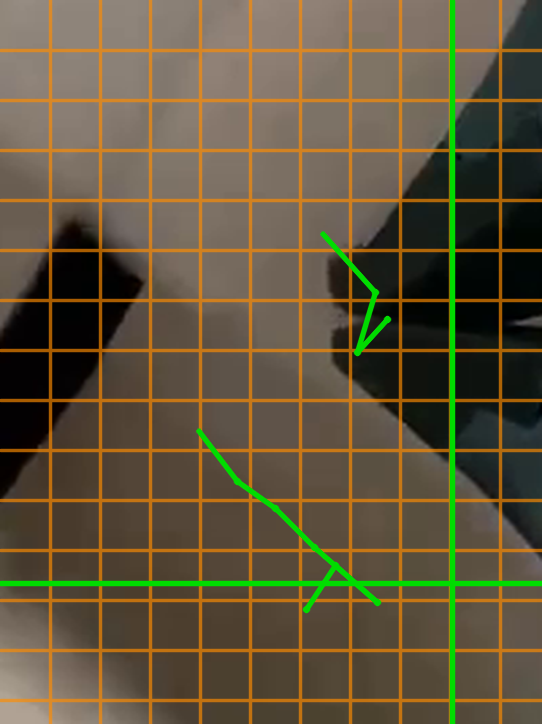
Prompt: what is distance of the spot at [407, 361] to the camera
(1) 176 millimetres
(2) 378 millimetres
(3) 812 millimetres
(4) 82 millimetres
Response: (4) 82 millimetres

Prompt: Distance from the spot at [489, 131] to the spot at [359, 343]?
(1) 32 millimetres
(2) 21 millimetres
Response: (1) 32 millimetres

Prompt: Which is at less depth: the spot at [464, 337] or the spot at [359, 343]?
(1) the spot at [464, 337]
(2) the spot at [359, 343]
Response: (1) the spot at [464, 337]

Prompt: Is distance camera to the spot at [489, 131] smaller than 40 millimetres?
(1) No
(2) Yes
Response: (1) No

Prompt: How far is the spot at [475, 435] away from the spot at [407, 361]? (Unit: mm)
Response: 15 millimetres

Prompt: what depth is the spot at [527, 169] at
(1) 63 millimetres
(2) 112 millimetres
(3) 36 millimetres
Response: (1) 63 millimetres

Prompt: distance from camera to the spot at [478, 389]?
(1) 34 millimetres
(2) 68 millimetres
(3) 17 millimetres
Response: (2) 68 millimetres

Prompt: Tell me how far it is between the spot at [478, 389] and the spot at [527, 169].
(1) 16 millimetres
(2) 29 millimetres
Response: (1) 16 millimetres

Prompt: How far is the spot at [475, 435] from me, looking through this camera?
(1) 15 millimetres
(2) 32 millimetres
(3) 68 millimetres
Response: (3) 68 millimetres

